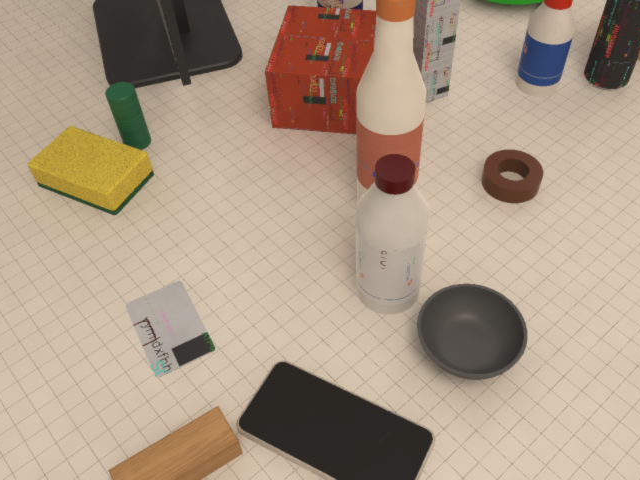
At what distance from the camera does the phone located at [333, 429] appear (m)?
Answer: 0.502 m.
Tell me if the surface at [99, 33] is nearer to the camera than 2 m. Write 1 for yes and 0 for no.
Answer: 1
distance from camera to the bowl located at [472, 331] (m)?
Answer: 0.556 m.
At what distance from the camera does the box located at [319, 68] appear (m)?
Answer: 0.681 m.
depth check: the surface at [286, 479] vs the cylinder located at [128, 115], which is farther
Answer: The cylinder located at [128, 115].
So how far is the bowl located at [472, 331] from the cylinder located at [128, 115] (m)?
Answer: 0.415 m.
